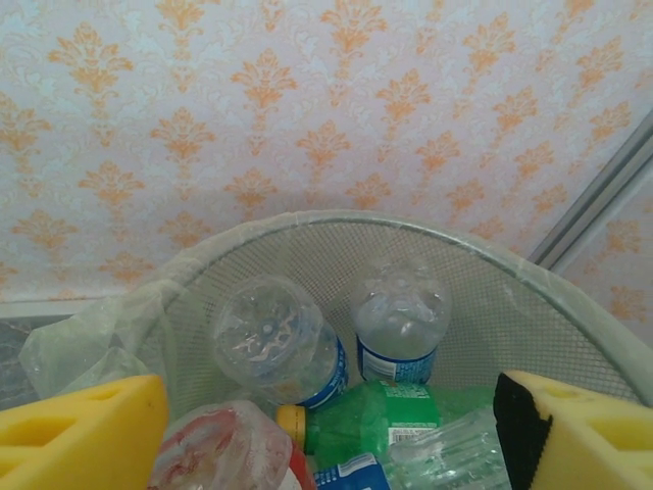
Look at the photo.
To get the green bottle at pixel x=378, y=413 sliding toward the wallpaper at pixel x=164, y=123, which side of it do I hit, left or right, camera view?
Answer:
Right
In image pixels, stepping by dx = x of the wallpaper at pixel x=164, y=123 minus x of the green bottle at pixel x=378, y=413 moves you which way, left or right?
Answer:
Left
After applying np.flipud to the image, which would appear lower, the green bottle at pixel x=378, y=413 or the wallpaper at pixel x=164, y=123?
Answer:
The wallpaper
